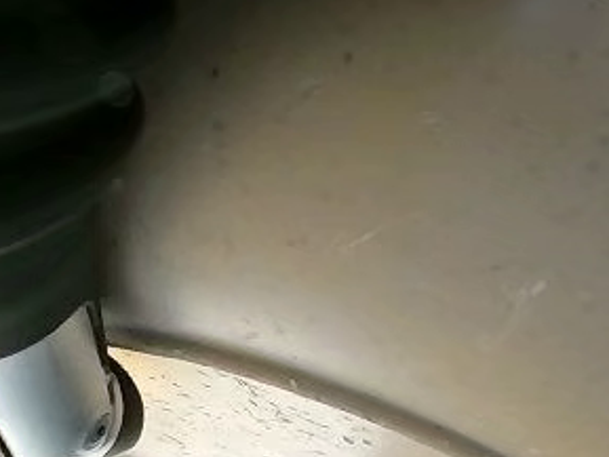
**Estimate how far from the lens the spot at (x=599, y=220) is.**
Its depth is about 82 mm.

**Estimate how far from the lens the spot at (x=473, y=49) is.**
Its depth is about 75 mm.

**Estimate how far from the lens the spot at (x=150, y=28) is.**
Its depth is about 69 mm.

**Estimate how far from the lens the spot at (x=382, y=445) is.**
Its depth is about 127 mm.

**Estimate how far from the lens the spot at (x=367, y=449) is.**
Its depth is about 132 mm.

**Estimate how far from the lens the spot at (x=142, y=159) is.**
Its depth is about 83 mm.

